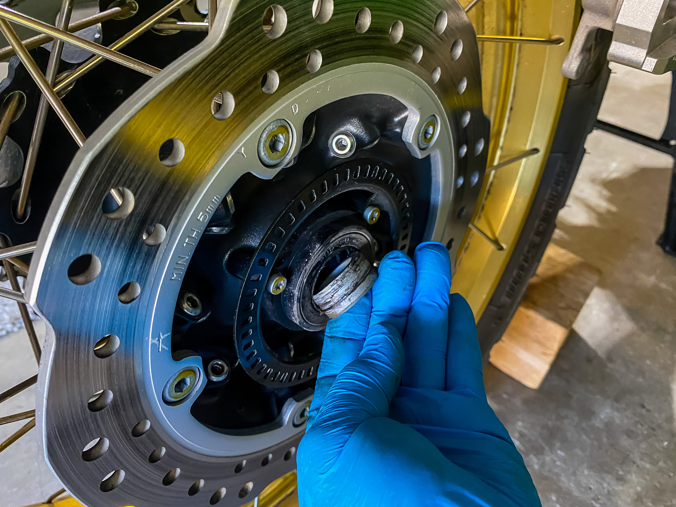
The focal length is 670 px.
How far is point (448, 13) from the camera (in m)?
0.389
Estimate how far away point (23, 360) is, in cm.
87.4
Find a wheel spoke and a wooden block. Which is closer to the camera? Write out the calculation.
Wheel spoke: pixel (521, 40), depth ~ 49.8 cm
Wooden block: pixel (544, 316), depth ~ 79.5 cm
Depths: 49.8 < 79.5
Answer: wheel spoke
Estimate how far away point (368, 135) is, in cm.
41.5
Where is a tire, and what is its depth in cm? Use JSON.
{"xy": [549, 192], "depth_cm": 64.7}
